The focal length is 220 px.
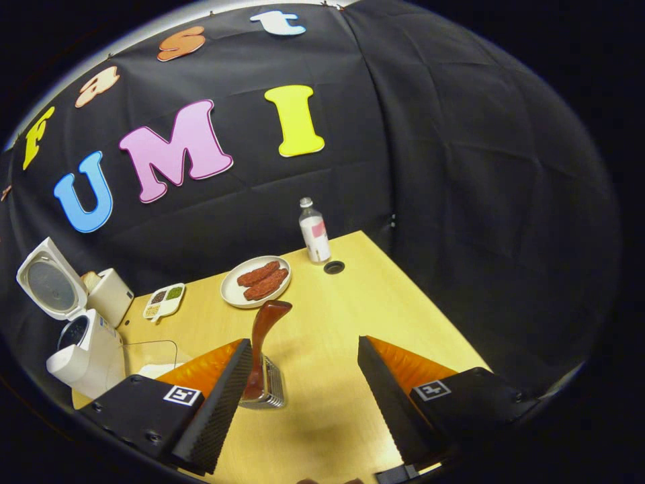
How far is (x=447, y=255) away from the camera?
2.364 ft

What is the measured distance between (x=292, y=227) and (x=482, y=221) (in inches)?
25.87

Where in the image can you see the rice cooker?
(79,336)

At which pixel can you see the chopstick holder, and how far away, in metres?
(267,390), 0.206 metres

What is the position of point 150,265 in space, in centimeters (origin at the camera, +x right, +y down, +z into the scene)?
(-65.6, 9.8, 63.1)

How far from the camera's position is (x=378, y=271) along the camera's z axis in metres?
0.50

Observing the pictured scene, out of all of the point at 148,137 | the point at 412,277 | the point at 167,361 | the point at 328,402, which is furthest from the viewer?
the point at 412,277

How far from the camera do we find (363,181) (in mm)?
800

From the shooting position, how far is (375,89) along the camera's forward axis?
63.4cm

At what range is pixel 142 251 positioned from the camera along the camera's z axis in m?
0.60

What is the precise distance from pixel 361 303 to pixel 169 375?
0.39 m

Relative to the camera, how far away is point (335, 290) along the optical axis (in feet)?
1.56

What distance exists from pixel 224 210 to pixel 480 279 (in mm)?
923

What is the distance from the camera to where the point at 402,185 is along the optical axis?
0.81 meters

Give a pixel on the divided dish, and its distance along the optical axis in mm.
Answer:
(164,300), 529 mm

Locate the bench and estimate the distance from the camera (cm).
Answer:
[355, 316], 39.6 cm

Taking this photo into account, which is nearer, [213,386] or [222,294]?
[213,386]

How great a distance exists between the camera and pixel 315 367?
307 millimetres

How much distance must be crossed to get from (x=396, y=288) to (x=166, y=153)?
0.79 metres

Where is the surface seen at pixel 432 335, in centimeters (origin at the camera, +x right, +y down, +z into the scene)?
(19.6, 18.0, 31.0)

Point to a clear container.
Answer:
[153,356]

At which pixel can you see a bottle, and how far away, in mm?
(314, 232), 528 mm

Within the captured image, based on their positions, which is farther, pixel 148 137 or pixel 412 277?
pixel 412 277
